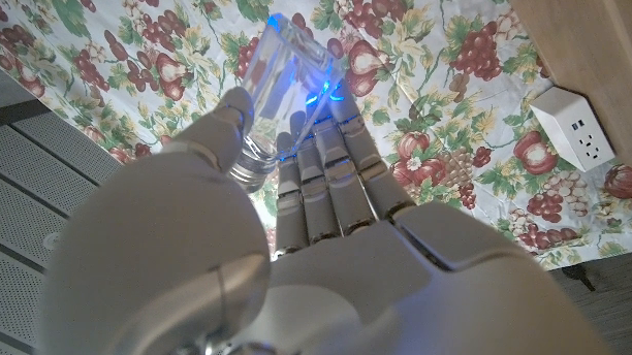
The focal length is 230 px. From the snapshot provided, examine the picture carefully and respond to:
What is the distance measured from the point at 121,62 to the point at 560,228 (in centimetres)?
103.1

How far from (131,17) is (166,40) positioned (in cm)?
7.8

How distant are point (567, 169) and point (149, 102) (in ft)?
3.074

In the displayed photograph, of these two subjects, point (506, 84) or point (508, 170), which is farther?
point (508, 170)

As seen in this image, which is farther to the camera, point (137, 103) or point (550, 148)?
point (137, 103)

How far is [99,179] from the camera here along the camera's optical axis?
1.186m

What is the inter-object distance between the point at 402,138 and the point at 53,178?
154.5 centimetres

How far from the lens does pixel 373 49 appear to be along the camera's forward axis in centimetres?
43.4

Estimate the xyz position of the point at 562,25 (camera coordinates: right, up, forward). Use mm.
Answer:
(335, 190, 320)

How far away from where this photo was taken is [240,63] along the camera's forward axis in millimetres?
482

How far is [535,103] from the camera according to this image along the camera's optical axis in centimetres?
43.8

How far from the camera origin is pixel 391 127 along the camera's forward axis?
1.617 feet

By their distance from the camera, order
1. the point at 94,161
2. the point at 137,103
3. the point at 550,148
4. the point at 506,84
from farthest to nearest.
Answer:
the point at 94,161
the point at 137,103
the point at 550,148
the point at 506,84

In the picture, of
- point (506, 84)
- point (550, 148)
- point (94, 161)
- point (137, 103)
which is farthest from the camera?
point (94, 161)

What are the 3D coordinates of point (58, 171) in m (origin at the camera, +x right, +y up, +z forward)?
(-1.241, 0.024, 1.115)

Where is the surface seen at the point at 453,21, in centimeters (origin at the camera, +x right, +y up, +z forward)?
(23.7, 24.7, 40.4)

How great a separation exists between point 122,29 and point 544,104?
846mm

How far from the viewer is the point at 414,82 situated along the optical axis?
450mm

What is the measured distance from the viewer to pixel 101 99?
59.2 cm

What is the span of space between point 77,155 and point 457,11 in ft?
5.460

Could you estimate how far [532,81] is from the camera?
0.433 meters

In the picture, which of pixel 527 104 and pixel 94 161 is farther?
pixel 94 161

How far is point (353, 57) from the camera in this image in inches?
17.47
